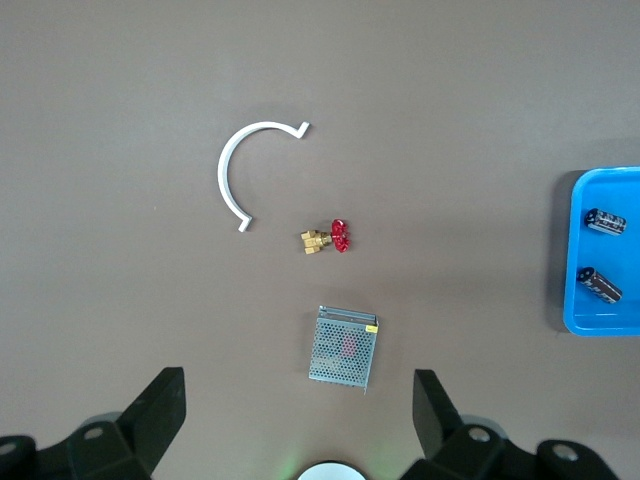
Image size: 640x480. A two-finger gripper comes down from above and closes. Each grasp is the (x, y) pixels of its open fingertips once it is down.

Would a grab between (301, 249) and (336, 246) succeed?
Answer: No

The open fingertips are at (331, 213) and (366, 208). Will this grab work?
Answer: No

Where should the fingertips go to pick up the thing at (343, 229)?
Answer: [[321, 236], [357, 232]]

